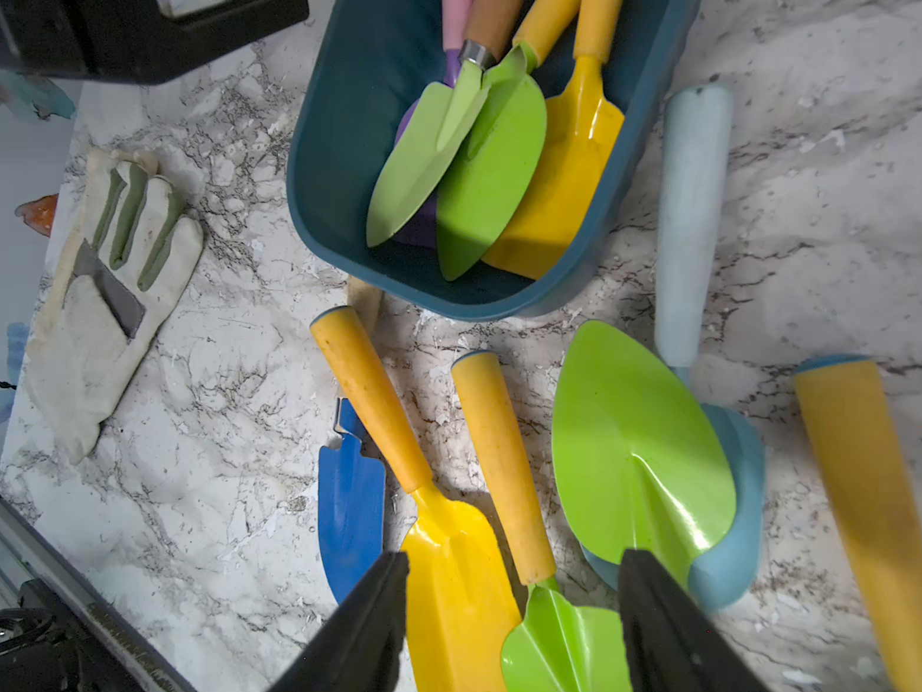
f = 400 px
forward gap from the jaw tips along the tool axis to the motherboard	not in the image
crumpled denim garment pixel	not visible
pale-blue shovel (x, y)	column 692, row 220
